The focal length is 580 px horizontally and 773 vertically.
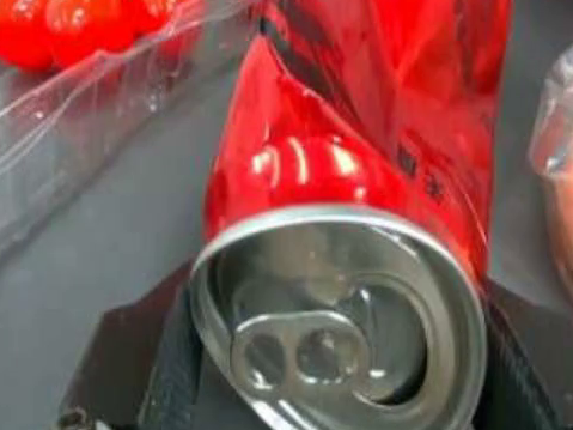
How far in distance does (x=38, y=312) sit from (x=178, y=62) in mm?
91

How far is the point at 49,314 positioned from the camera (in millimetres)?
145

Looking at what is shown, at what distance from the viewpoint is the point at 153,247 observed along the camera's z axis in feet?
0.536

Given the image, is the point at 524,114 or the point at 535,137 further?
the point at 524,114

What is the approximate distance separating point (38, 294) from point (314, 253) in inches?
3.45

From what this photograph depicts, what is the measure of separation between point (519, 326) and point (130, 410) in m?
0.064

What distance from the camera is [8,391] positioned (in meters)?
0.130

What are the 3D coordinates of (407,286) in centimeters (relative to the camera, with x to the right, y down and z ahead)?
(2.0, 0.9, 9.6)

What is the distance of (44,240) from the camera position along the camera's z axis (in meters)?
0.163

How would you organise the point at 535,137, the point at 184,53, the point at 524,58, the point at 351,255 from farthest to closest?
the point at 524,58 → the point at 184,53 → the point at 535,137 → the point at 351,255

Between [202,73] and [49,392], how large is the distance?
12.1 centimetres

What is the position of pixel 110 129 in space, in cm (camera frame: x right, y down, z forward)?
(-5.9, -2.1, 19.5)

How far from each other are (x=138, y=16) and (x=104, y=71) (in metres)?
0.028

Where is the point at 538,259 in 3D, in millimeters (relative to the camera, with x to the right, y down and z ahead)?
(73, 10, 168)

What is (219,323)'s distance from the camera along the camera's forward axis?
105 millimetres

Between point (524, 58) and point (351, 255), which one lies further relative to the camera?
point (524, 58)

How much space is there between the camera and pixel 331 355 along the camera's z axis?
0.338 ft

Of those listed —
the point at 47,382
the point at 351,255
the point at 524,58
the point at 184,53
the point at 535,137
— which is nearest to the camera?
the point at 351,255

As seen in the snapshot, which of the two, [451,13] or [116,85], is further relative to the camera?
[116,85]

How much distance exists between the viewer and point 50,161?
6.95 inches

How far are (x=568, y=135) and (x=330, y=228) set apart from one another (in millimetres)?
96

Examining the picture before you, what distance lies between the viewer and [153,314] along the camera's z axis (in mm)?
100

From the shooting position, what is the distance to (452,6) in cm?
13.3
